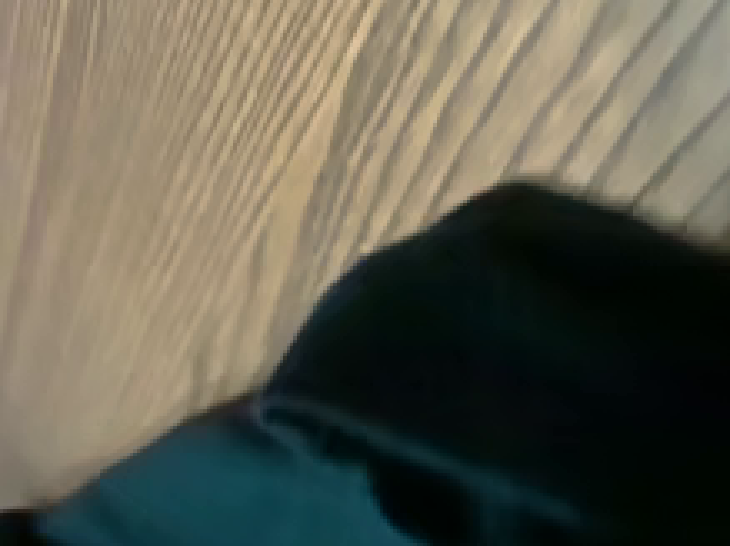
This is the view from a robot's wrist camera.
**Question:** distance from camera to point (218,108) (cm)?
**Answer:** 32.1 centimetres

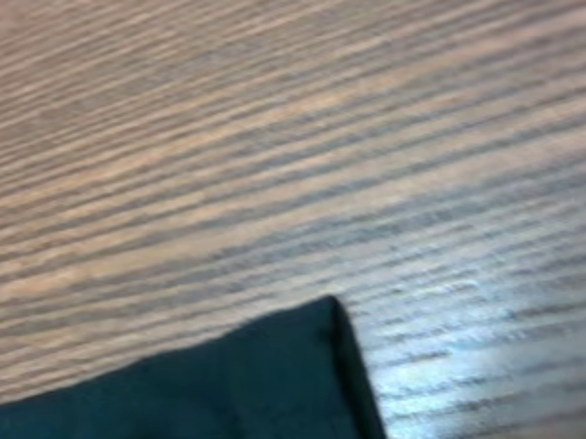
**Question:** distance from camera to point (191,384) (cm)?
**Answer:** 11.9 centimetres

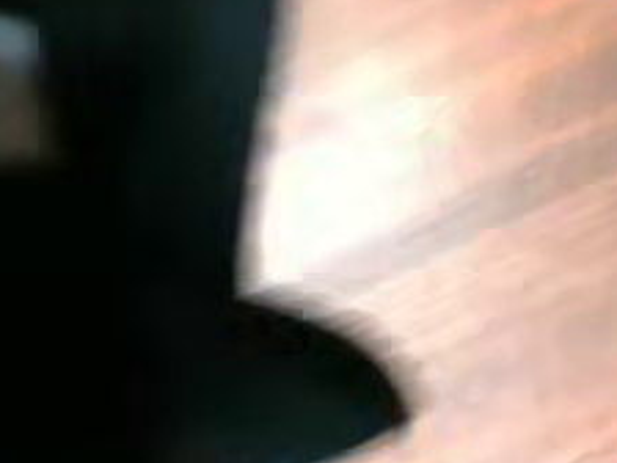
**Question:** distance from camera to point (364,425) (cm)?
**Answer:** 22.2 centimetres

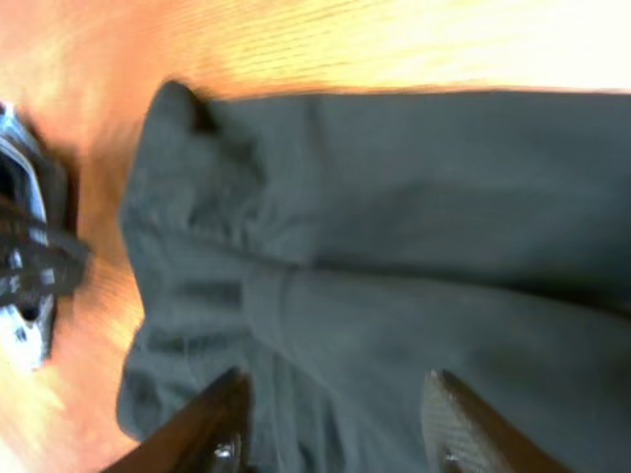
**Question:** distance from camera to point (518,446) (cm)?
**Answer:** 5.9 centimetres

